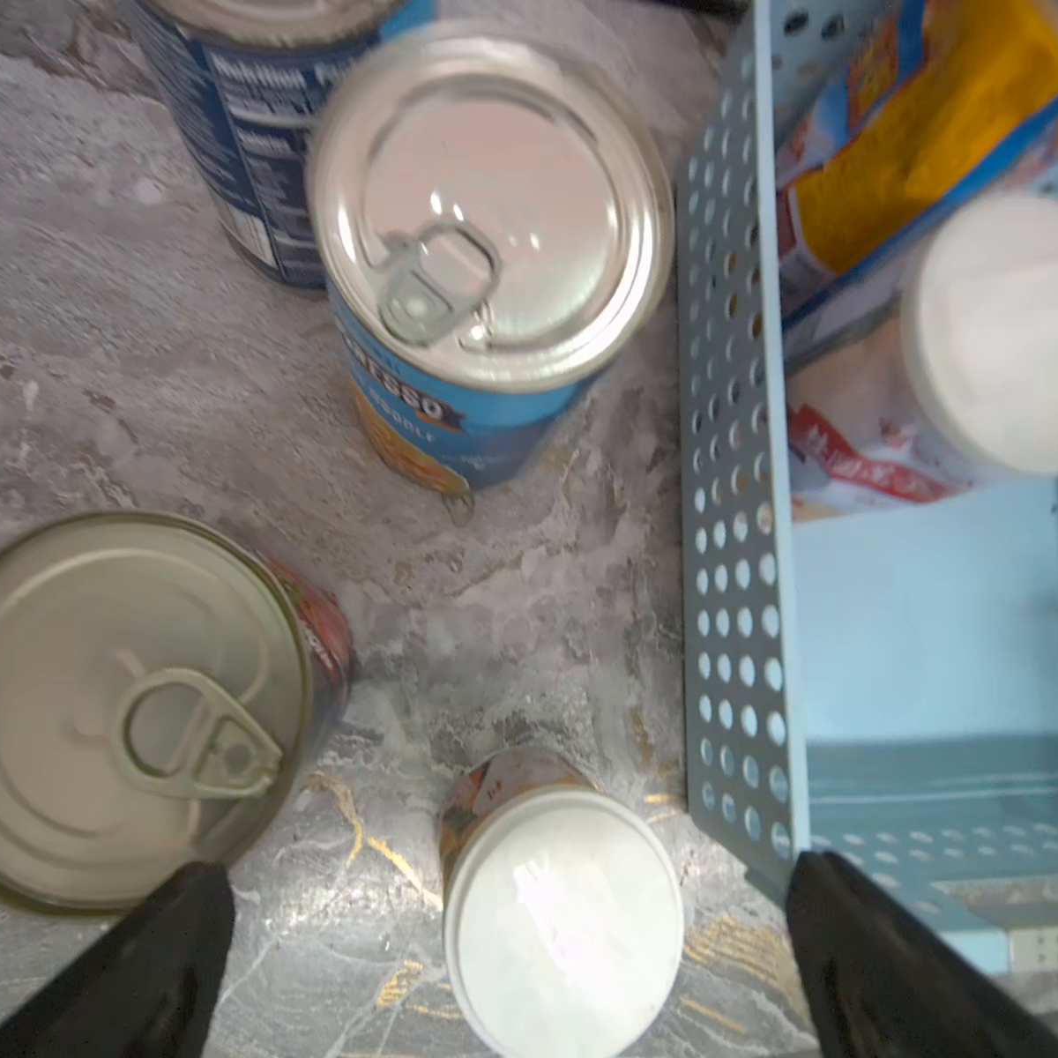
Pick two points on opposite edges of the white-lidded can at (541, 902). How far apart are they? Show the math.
Physical size ≈ 6.3 cm
Opposite edges: (445, 907), (680, 897)
Size in pixels = sqrt((680 - 445)^2 + (907 - 897)^2) = 235 px
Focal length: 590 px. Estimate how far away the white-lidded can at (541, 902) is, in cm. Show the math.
Depth = focal length * physical size / size in pixels = 590 * 6.3 / 235 = 15.8 cm
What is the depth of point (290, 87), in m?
0.143
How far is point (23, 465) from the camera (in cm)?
21.4
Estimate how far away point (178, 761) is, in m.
0.117
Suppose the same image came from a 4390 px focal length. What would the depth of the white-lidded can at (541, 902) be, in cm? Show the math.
Depth = focal length * physical size / size in pixels = 4390 * 6.3 / 235 = 117.7 cm
